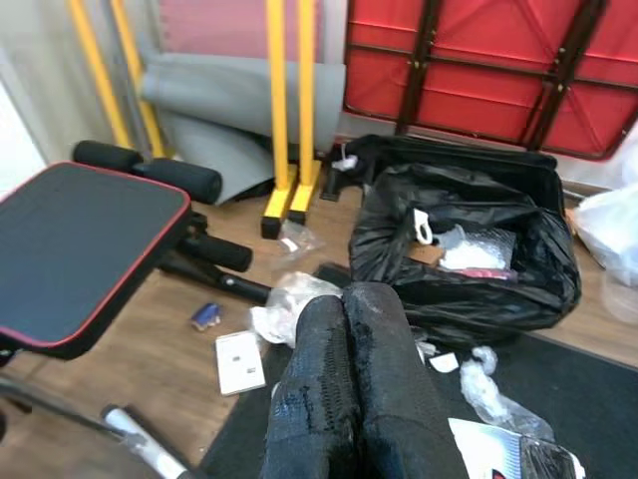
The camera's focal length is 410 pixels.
Input: Let me know the depth of pixel [257, 213]. No need to be exact.
Output: 116 centimetres
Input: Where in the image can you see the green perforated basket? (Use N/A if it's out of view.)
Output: N/A
Input: Where in the image can you see the open black rubbish bag? (Use N/A if it's out of view.)
Output: [469, 250]
